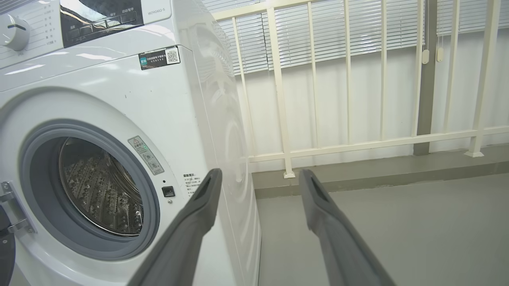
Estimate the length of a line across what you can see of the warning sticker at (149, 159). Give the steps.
Actual span ≈ 7.9 cm
Edges: (133, 138), (160, 173)
Apparent span = √((160 - 133)² + (173 - 138)²) = 44 px
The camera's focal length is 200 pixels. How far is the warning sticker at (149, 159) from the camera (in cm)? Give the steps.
Distance from the camera = focal length · actual span / apparent span = 200 · 7.9 / 44 = 35.9 cm
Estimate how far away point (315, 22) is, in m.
1.078
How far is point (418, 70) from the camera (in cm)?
108.2
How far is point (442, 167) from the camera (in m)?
1.079
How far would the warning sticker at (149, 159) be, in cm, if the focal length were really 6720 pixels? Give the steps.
Distance from the camera = focal length · actual span / apparent span = 6720 · 7.9 / 44 = 1206.5 cm
